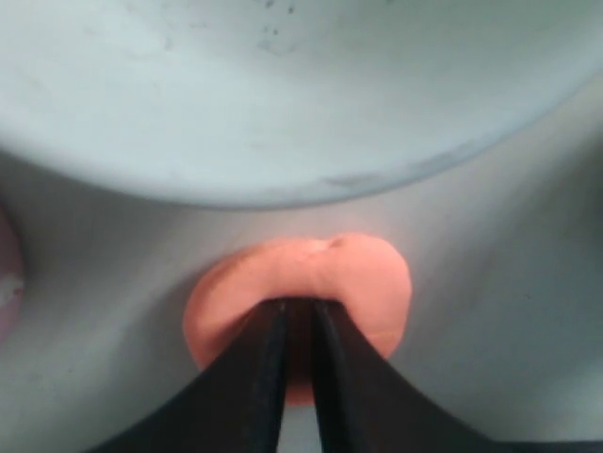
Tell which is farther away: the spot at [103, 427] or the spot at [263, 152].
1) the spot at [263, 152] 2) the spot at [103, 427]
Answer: 2) the spot at [103, 427]
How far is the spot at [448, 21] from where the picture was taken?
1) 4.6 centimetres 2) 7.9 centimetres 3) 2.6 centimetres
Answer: 2) 7.9 centimetres
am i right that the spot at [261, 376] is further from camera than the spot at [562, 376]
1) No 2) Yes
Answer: 1) No
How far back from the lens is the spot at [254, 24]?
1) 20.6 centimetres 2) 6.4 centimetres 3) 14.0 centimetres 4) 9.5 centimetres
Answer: 4) 9.5 centimetres
